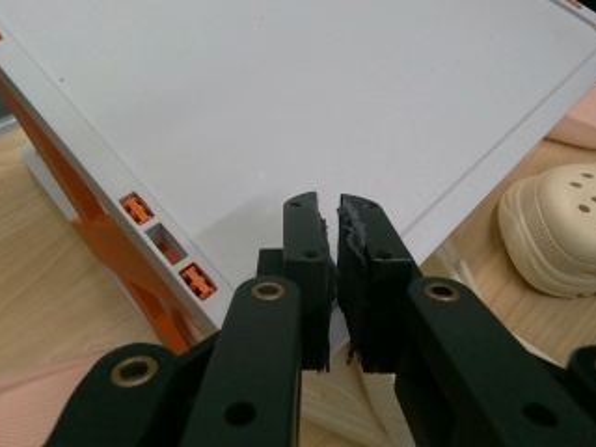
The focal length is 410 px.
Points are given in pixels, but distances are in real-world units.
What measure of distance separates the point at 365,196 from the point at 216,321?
0.061 meters

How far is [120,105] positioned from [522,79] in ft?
0.524

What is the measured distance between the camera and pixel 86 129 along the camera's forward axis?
0.383 feet

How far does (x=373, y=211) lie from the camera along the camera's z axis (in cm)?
9.4

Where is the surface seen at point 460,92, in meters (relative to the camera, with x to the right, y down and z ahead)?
(0.064, -0.052, 0.161)

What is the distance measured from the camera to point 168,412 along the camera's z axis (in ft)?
0.185

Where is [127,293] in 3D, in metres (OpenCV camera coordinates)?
(-0.112, 0.046, 0.262)

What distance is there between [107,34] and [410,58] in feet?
0.382

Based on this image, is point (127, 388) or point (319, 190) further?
point (319, 190)

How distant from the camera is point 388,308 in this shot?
0.264 ft

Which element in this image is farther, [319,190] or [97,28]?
[97,28]

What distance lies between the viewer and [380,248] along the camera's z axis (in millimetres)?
81

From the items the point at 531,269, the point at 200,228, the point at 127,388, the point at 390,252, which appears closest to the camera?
the point at 127,388

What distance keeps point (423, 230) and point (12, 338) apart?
0.249m

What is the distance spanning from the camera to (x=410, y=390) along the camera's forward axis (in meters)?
0.077

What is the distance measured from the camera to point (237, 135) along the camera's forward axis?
0.426 feet

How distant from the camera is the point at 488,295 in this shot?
31.5 centimetres

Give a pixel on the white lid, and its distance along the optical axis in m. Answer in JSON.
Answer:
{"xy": [267, 92], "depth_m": 0.142}
